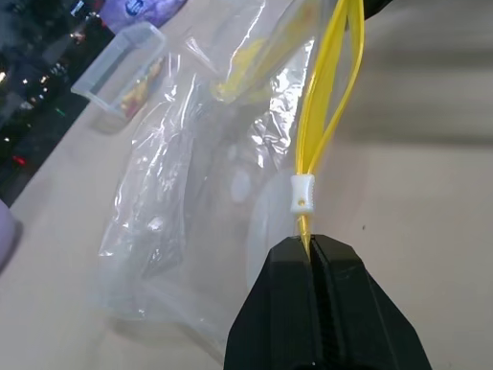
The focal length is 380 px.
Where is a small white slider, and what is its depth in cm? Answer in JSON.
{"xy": [302, 182], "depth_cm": 10.0}
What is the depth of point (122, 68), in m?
0.419
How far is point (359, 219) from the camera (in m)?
0.152
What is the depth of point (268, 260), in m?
0.081
